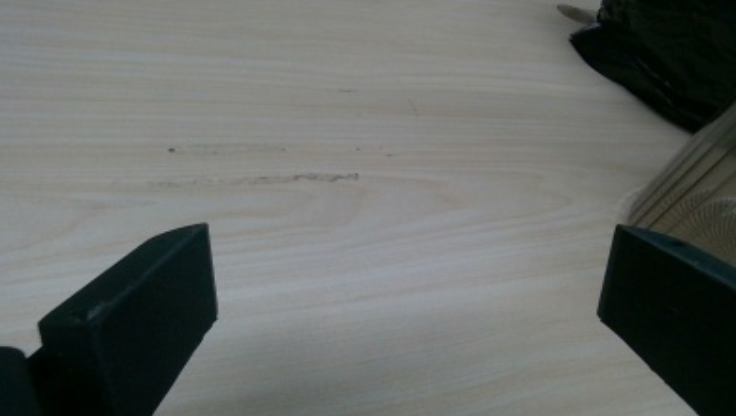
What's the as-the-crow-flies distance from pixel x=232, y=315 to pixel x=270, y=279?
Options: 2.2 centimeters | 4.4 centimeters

2.2 centimeters

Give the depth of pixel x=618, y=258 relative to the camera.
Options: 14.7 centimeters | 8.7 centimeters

8.7 centimeters

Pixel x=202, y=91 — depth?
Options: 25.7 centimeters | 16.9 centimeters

25.7 centimeters

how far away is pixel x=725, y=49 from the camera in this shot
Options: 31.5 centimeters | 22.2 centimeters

31.5 centimeters

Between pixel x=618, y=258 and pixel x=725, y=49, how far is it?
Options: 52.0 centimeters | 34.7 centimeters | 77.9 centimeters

34.7 centimeters

